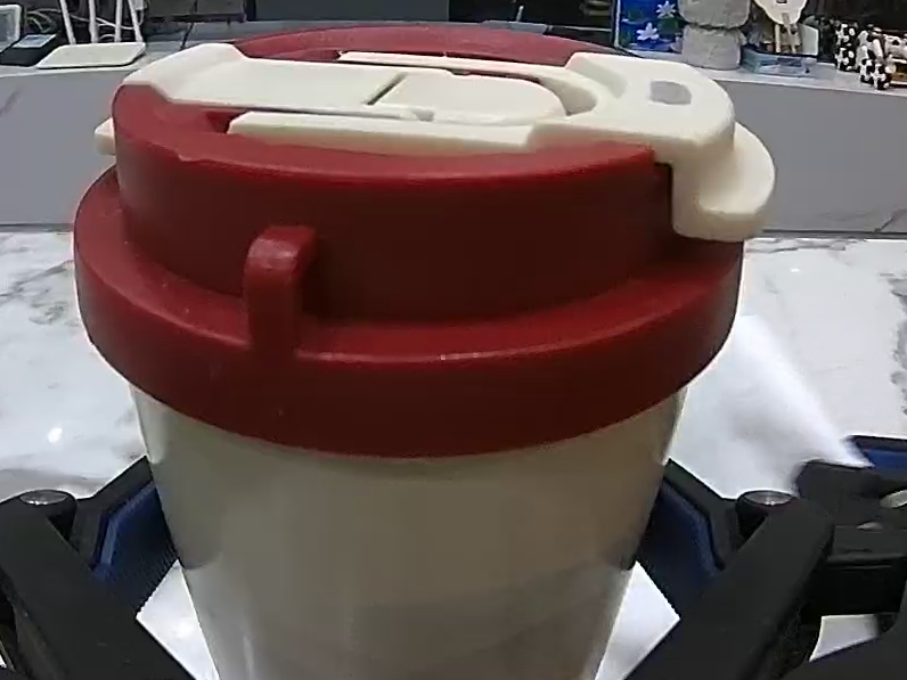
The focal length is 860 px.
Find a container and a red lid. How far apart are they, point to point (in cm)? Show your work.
Container: at (405, 293), depth ~ 7.6 cm
Red lid: at (323, 298), depth ~ 7.7 cm
Gap in the image plane ~ 0.7 cm
Depth gap = 7.7 - 7.6 = 0.1 cm
Straight-line distance = sqrt(gap in the image plane**2 + depth gap**2) = sqrt(0.7**2 + 0.1**2) = 0.7 cm
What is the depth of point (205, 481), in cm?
9.1
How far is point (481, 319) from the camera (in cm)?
7.7
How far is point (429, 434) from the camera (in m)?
0.076
